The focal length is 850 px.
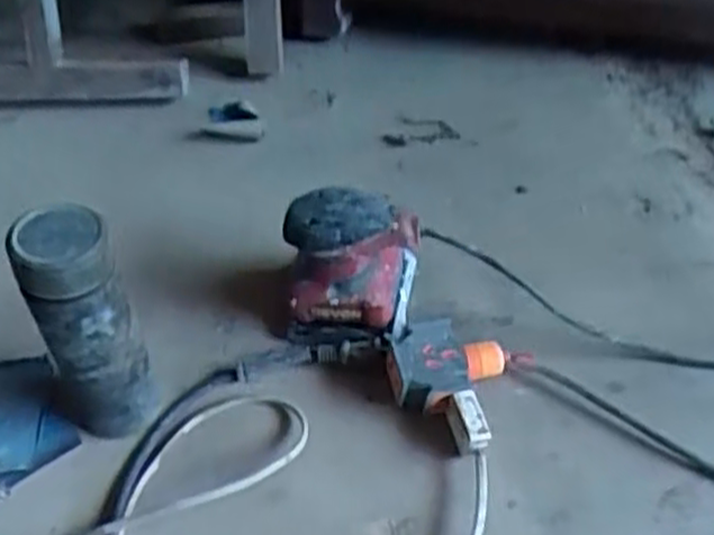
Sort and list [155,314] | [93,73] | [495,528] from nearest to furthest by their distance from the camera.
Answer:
[495,528], [155,314], [93,73]

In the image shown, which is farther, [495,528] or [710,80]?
[710,80]

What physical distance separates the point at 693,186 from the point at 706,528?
1.174 ft

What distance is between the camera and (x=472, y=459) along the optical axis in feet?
2.184

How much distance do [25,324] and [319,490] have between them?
35.3cm

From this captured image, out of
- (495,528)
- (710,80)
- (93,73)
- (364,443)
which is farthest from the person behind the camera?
(93,73)

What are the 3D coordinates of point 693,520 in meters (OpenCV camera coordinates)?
(0.253, 0.191, 0.637)

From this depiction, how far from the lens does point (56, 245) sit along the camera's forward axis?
58.7cm

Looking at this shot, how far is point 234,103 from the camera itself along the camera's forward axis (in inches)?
41.35

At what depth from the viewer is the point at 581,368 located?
72.5cm

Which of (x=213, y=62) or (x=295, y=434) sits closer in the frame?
(x=295, y=434)

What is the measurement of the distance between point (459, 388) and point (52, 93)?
685 mm

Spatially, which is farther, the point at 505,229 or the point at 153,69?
the point at 153,69

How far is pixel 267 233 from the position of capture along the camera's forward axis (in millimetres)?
936

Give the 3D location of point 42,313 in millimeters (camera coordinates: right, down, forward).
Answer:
(-224, 32, 602)

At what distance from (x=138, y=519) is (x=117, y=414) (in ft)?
0.305

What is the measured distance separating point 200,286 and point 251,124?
0.774 ft

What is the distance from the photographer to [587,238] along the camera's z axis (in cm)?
80.5

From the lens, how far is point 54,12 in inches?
41.26

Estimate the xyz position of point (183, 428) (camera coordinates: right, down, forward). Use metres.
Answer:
(-0.146, 0.136, 0.715)

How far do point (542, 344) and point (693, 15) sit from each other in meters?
0.406

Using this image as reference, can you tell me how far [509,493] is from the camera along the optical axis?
654 mm

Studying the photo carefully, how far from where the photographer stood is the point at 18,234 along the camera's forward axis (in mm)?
594
